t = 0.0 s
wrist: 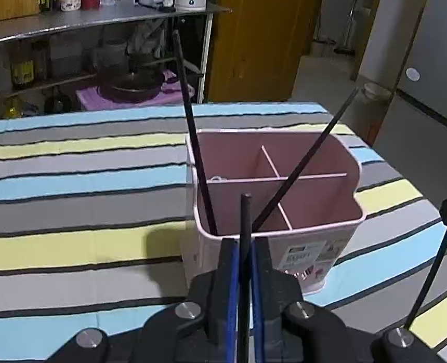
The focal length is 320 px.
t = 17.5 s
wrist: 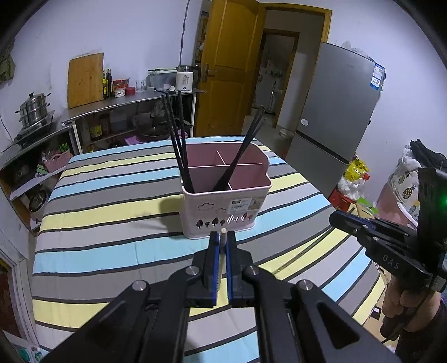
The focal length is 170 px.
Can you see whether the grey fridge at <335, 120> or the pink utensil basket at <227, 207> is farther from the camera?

the grey fridge

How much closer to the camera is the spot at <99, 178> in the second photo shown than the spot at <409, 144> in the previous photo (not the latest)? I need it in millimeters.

790 mm

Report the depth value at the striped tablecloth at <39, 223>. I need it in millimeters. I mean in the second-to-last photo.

~328 mm

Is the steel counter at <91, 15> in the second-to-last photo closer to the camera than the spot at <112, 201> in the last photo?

no

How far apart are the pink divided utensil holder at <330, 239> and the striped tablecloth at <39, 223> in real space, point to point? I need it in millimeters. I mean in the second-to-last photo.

~313 mm

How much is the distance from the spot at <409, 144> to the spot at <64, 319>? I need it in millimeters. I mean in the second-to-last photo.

~1316 mm

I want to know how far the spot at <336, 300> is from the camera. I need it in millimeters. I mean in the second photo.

~223 mm

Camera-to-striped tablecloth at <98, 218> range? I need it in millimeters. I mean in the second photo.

~285 mm

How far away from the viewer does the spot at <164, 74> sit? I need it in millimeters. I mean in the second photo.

~1163 mm

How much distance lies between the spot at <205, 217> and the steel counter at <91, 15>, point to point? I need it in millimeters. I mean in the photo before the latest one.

~1194 mm

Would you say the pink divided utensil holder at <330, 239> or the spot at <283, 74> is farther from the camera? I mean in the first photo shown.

the spot at <283, 74>

